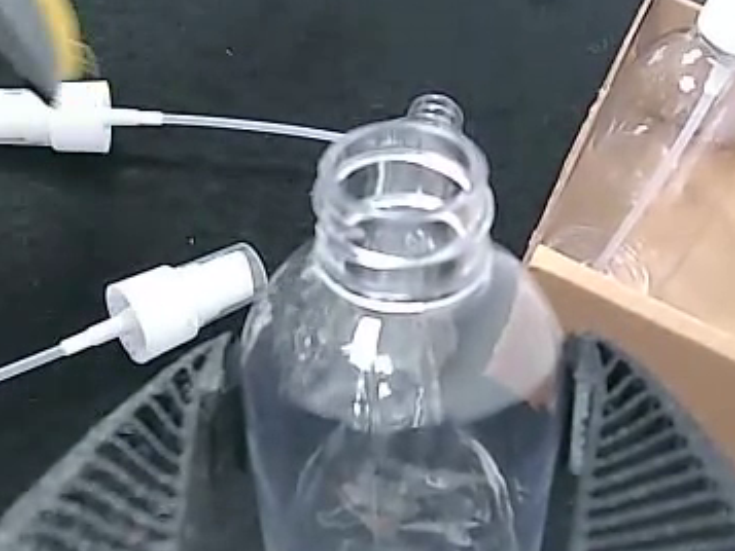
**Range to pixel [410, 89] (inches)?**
14.2 inches

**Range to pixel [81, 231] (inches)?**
11.8 inches

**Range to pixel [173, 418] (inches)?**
4.4 inches

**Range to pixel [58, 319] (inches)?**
11.1 inches

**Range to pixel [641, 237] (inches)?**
11.3 inches

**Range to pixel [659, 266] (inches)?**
11.7 inches

